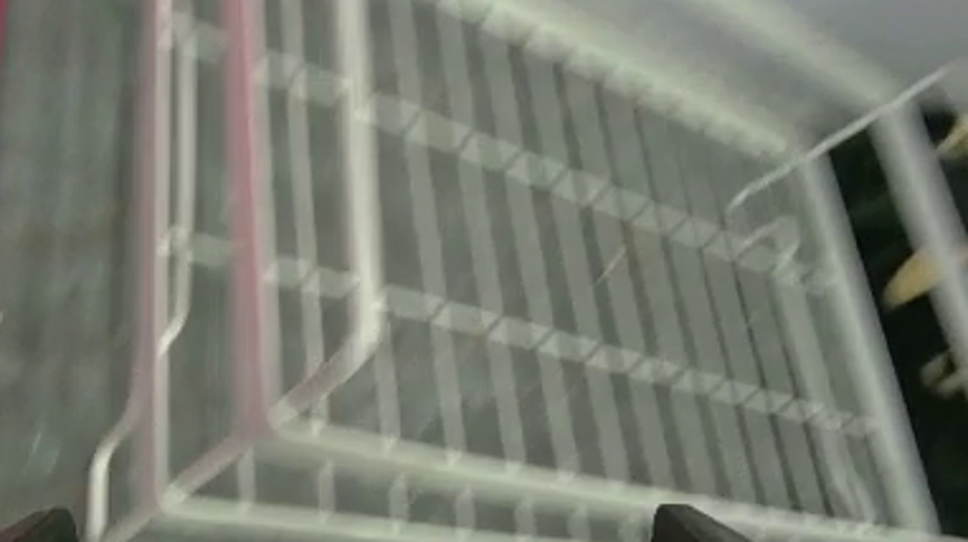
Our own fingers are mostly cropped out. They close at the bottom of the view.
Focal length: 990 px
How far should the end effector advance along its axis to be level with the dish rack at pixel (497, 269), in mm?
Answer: Approx. 249 mm.
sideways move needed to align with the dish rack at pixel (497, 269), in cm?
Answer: 5.9 cm right.
